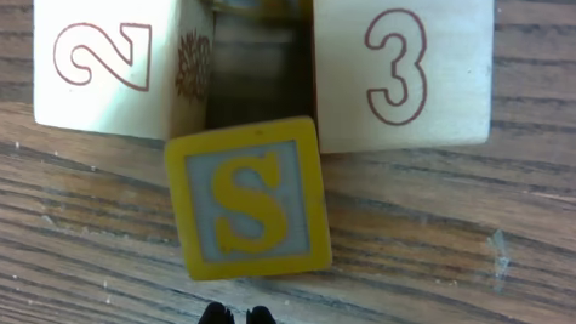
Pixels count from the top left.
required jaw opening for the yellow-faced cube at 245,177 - 1.2 inches
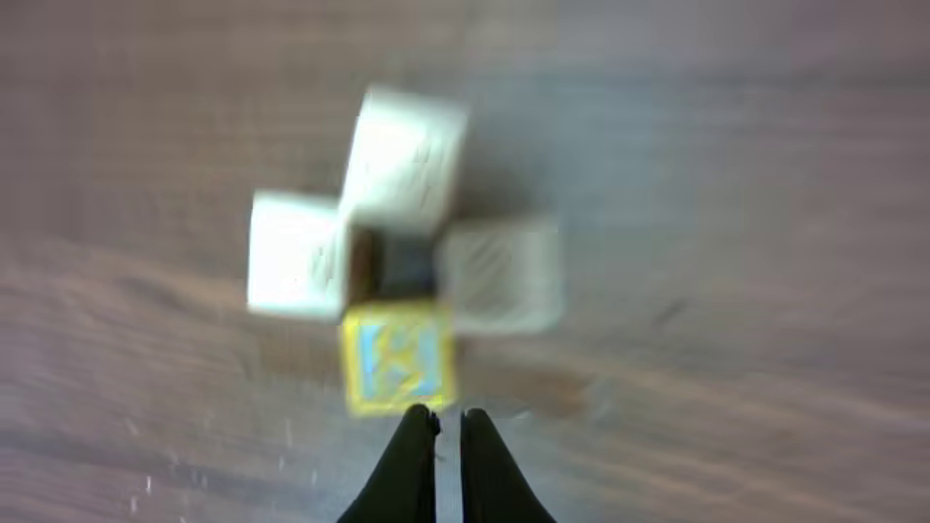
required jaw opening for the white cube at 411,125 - 1.2 inches
